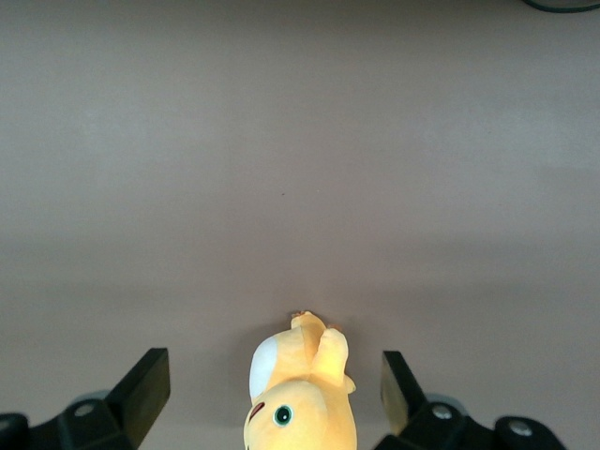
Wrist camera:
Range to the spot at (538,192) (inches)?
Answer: 20.9 in
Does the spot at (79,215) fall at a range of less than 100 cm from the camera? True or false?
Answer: true
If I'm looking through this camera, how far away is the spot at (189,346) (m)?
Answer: 0.559 m
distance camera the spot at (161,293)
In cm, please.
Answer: 55.2 cm
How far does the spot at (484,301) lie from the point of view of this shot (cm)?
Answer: 54.6 cm
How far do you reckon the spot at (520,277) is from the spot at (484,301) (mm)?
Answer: 62 mm
